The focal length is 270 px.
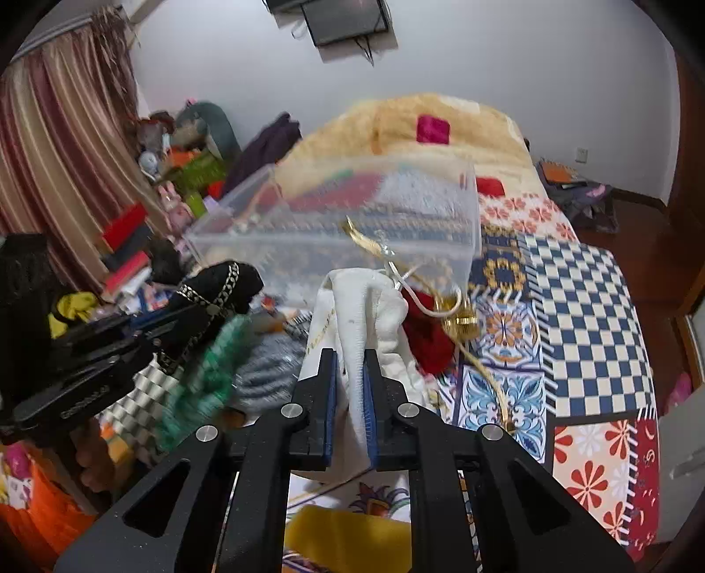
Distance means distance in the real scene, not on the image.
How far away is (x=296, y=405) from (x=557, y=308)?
8.79 inches

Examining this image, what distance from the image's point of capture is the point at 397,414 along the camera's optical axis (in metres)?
0.07

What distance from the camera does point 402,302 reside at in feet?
0.44

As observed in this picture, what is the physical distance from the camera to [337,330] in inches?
5.10

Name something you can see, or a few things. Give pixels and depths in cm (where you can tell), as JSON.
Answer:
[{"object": "red cloth", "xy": [427, 334], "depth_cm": 16.6}, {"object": "patterned bedspread", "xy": [586, 308]}, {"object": "white drawstring pouch", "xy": [361, 308], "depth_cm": 12.3}]

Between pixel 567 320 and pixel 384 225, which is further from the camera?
pixel 384 225

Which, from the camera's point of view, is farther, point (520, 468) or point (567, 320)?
point (567, 320)

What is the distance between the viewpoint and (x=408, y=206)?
1.270ft

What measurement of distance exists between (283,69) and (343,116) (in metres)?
0.95

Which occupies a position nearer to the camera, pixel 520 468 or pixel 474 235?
pixel 520 468

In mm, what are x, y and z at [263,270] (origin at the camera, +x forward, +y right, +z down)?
(230, -70, -19)

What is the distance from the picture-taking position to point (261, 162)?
2.589ft

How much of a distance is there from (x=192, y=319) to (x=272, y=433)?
0.12m

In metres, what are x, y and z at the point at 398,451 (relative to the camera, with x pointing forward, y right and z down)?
(0.065, 0.015, 0.044)

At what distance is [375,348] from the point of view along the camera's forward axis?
12.1 centimetres

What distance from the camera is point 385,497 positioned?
4.82 inches

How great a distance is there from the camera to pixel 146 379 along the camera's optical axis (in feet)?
0.70

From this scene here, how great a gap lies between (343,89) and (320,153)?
0.89m
